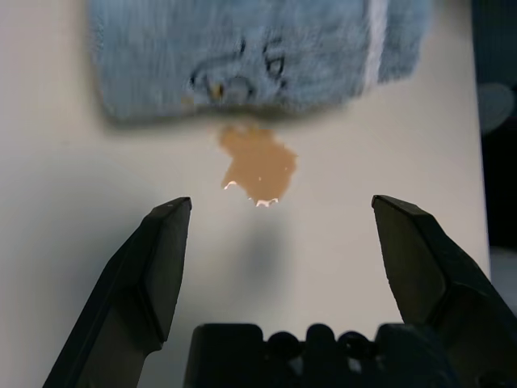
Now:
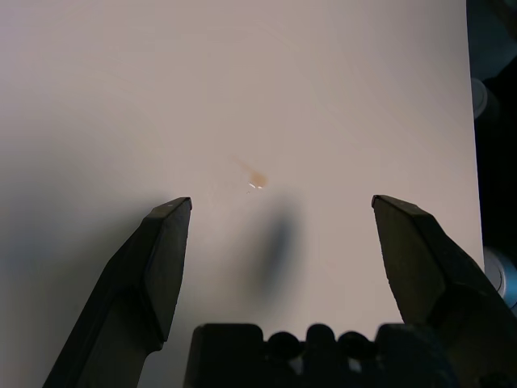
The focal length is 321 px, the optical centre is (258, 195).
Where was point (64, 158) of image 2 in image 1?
[116, 184]
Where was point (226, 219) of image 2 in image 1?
[249, 230]
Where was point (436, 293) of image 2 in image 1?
on the gripper
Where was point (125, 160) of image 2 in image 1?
[164, 183]
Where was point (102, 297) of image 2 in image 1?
on the gripper
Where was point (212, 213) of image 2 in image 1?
[236, 225]
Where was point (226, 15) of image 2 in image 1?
hidden
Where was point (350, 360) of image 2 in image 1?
on the gripper
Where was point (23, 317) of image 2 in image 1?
hidden
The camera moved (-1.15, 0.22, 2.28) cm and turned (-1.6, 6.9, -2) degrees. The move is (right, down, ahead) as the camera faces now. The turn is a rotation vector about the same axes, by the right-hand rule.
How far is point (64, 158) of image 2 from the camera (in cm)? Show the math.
Same point in image 1: (116, 184)
Lens distortion: small
With the camera's turn undone = (116, 184) rotated by (1.6, -6.9, 2) degrees = (67, 168)
Parallax in y = 168 - 158 = 10 px
Pixels from centre = 168 - 195 = -27 px
Depth = (focal length * move down - pixels from centre * move ahead) / parallax = (321 * 0.22 - (-27) * 2.28) / 10 = (70.62 - (-61.56)) / 10 = 132.18 / 10 = 13.2 cm
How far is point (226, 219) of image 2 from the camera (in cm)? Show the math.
Same point in image 1: (249, 230)
Lens distortion: small
With the camera's turn undone = (249, 230) rotated by (1.6, -6.9, 2) degrees = (209, 220)
Parallax in x = 209 - 226 = -17 px
Pixels from centre = 209 - 258 = -49 px
Depth = (focal length * move right - pixels from centre * move ahead) / parallax = (321 * (-1.15) - (-49) * 2.28) / (-17) = (-369.15 - (-111.72)) / (-17) = -257.43 / (-17) = 15.1 cm
